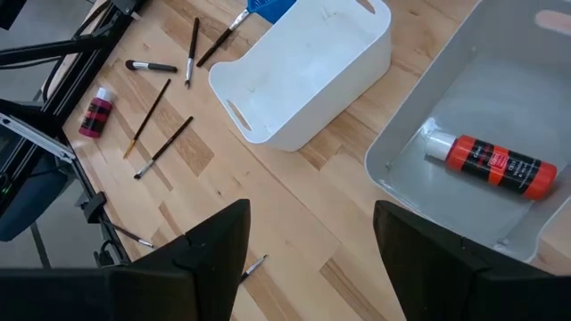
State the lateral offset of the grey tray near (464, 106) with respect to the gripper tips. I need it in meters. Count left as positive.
-0.178

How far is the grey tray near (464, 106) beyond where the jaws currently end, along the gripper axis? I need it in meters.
0.211

